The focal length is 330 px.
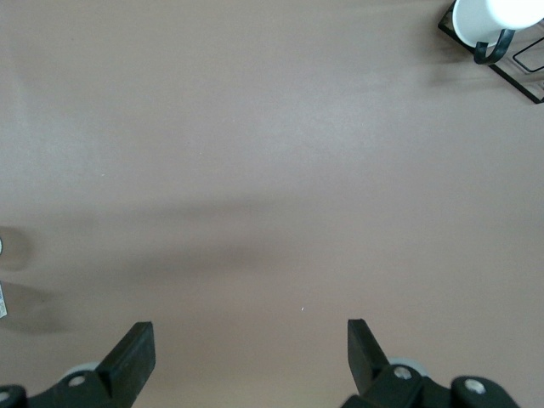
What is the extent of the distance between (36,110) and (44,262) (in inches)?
10.99

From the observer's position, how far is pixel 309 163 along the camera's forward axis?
1.908 ft

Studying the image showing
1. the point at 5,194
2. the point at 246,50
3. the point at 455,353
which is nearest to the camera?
the point at 246,50

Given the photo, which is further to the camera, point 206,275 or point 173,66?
point 206,275

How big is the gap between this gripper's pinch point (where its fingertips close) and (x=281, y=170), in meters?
0.438

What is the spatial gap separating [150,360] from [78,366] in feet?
2.168

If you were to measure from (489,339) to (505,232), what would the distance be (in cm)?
21.6

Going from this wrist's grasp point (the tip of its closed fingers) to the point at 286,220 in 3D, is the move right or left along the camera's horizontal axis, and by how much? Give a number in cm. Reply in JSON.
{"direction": "right", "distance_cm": 3.2}

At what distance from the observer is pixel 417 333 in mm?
636

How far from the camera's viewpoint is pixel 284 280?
620 millimetres

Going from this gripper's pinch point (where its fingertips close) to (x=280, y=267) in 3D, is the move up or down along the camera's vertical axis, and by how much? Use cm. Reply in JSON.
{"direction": "down", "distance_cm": 5.6}

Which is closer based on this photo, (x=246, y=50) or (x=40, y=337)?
(x=246, y=50)

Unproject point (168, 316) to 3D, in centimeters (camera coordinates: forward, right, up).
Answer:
(63.4, -20.4, -21.6)

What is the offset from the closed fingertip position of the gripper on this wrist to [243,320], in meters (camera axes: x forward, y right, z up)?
(0.471, -0.048, -0.164)

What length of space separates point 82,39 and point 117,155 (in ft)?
0.650

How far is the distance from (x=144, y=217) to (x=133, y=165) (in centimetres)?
9.5

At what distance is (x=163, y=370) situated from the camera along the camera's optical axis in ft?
2.147

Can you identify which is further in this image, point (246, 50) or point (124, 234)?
point (124, 234)

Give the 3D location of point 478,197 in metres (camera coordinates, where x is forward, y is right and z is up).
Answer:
(0.590, 0.369, 0.014)

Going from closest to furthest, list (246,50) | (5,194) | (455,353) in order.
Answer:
(246,50), (5,194), (455,353)

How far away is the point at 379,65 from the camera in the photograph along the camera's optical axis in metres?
0.552

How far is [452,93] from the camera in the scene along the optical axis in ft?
1.835

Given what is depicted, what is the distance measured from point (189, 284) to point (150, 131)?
28.9cm

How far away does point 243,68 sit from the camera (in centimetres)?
55.5

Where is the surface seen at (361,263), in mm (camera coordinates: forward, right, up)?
(613, 163, -108)

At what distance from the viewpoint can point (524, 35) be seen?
1.771ft

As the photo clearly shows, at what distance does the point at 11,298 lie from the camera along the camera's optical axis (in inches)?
24.76
